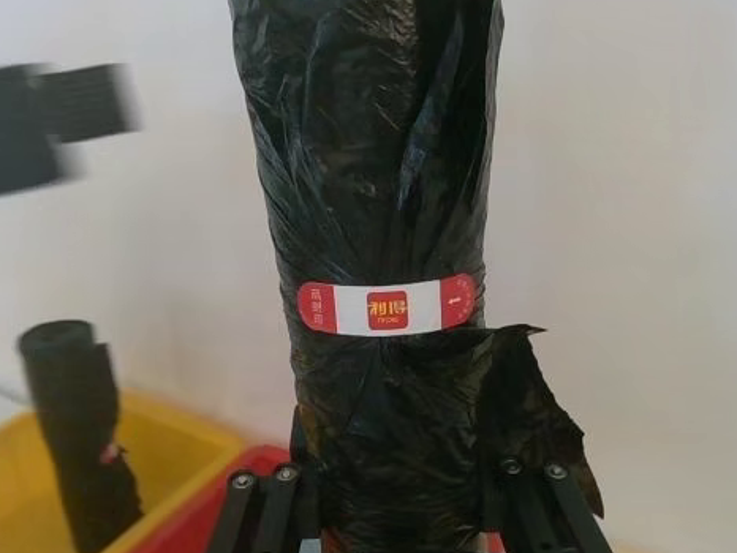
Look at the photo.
In terms of distance to the camera, between the spot at pixel (636, 188) and the spot at pixel (280, 67) the larger belongs to the spot at pixel (636, 188).
The distance from the camera to the spot at pixel (529, 100) minus the distance to the spot at pixel (459, 536) comes out to 0.135 m.
Relative to the camera, the spot at pixel (671, 32) sits at a depth of 0.233 m.
In the comparison between the spot at pixel (597, 422) and the spot at pixel (228, 188), the closer to the camera is the spot at pixel (597, 422).
The straight-line distance between the spot at pixel (597, 422) and the spot at pixel (280, 67) is 0.279 m.
The distance of the spot at pixel (636, 188) from the spot at pixel (228, 188) is about 0.229 m.
